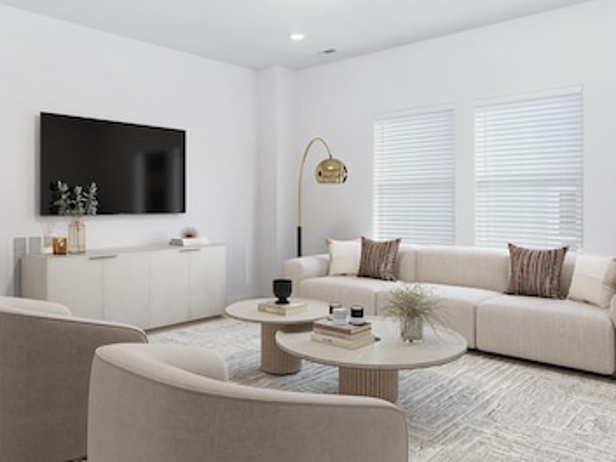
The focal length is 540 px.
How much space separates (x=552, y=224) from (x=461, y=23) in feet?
6.40

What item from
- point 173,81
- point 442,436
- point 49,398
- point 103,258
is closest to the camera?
point 49,398

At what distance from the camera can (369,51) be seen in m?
5.73

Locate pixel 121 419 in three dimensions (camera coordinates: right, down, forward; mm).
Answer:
(-460, 460, 1327)

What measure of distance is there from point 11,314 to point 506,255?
3.86 m

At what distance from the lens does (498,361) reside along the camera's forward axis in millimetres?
4056

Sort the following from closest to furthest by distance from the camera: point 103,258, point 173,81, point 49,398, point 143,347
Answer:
1. point 143,347
2. point 49,398
3. point 103,258
4. point 173,81

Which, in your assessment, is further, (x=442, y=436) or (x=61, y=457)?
(x=442, y=436)

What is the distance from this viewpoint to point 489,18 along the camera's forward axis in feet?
15.6

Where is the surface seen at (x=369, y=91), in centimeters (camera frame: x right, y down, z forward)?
(65, -152, 584)

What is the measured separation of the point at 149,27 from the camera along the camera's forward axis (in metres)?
4.78

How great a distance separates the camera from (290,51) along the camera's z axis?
18.5ft

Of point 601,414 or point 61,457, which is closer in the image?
point 61,457

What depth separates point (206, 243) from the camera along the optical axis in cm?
543

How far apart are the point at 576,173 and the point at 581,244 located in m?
0.60

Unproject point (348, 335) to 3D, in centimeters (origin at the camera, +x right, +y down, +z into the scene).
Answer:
(21, 55, 291)

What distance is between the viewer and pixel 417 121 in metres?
5.54

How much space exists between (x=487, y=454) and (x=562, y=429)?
557 millimetres

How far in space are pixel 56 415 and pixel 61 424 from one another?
5 centimetres

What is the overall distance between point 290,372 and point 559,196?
109 inches

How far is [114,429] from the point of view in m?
1.35

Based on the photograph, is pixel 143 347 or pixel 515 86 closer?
pixel 143 347

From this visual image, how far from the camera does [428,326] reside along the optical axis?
3680 millimetres
